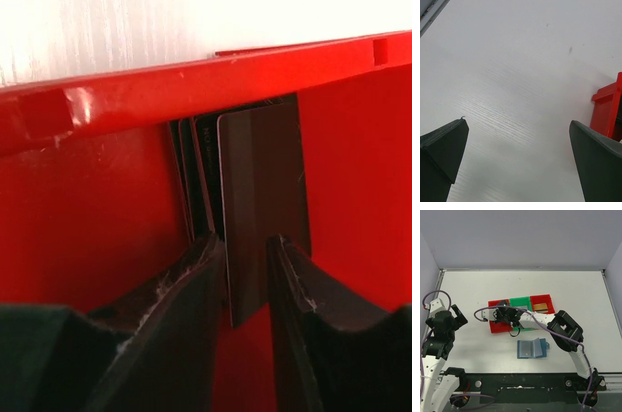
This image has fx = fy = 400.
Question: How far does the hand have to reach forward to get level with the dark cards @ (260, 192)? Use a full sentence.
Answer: The forward offset of the dark cards @ (260, 192) from the gripper's fingertips along the gripper's axis is 2.3 cm.

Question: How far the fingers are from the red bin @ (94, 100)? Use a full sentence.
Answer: Distance from the claw tips to the red bin @ (94, 100) is estimated at 9.4 cm.

